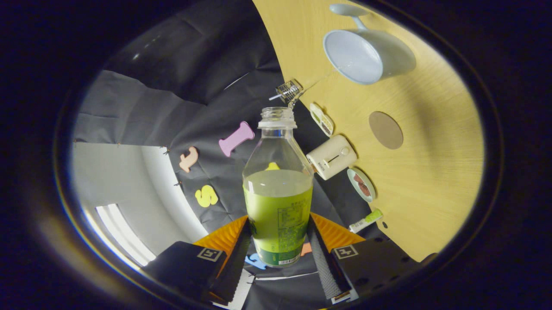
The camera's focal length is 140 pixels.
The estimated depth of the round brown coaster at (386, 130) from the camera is 0.271 m.
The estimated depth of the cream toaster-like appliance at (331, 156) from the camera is 0.497 m.
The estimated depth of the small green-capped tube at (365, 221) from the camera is 0.484 m.
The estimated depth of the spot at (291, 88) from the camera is 0.575 m.
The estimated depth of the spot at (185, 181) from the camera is 1.041 m.
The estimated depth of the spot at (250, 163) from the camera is 0.110 m.
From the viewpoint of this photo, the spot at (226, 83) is 0.843 m away.
